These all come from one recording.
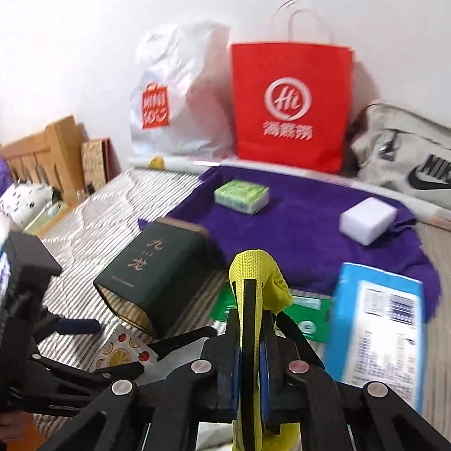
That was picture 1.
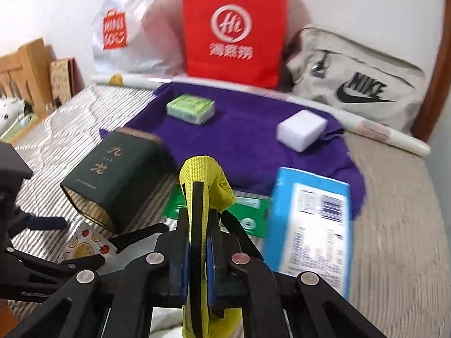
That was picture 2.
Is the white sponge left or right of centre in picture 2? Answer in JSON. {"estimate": "right"}
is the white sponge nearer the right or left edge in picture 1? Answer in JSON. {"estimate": "right"}
